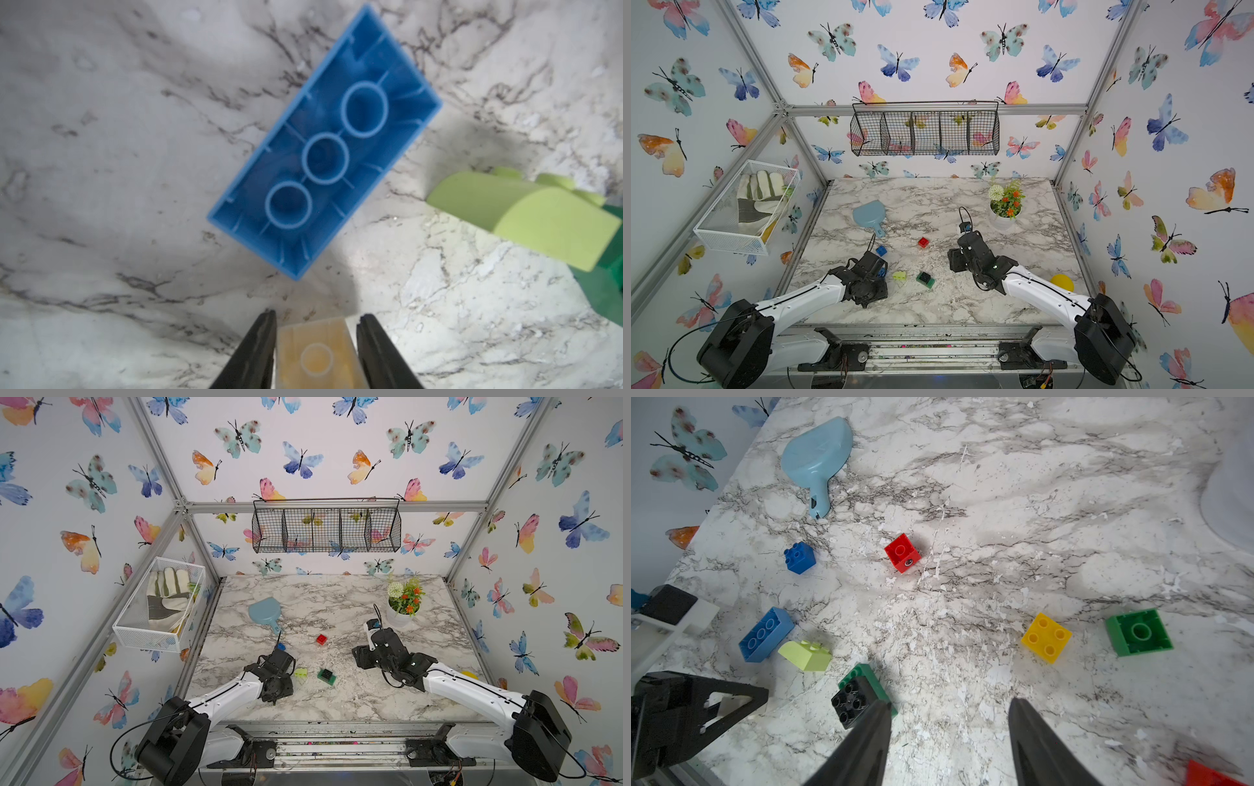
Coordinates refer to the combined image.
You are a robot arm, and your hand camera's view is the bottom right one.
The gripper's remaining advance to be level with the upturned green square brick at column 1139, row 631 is 8.8 cm.
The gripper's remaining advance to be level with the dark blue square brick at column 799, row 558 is 23.0 cm.
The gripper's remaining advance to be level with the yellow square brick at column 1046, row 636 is 9.7 cm.
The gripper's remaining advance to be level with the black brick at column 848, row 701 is 7.7 cm.
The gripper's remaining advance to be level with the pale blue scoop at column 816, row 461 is 34.1 cm.
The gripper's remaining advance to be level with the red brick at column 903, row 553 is 19.1 cm.
